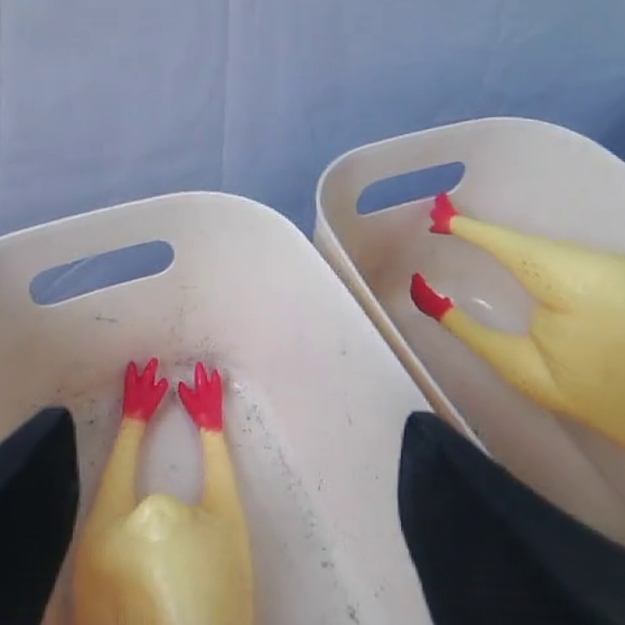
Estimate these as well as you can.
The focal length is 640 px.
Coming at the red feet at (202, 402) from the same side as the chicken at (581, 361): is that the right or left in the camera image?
Right

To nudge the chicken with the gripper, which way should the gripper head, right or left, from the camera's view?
Right

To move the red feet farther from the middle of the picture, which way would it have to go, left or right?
Left

